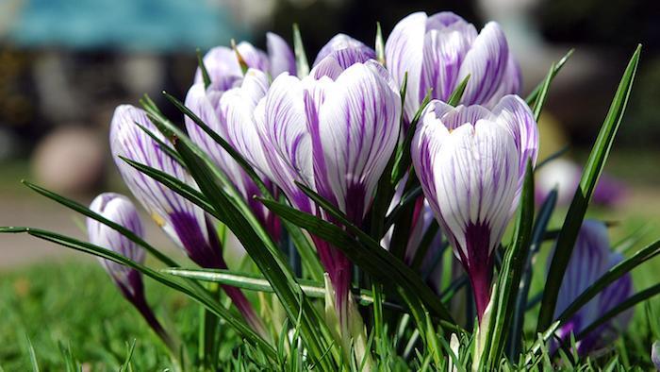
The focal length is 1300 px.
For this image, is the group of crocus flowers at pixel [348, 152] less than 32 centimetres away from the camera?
Nope.
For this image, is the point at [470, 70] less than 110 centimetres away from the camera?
Yep.
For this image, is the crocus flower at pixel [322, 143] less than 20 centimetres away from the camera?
Nope.
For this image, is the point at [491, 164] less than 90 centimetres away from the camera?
Yep.
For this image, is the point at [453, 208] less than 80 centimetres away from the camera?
Yep.
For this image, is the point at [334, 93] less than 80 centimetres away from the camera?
Yep.
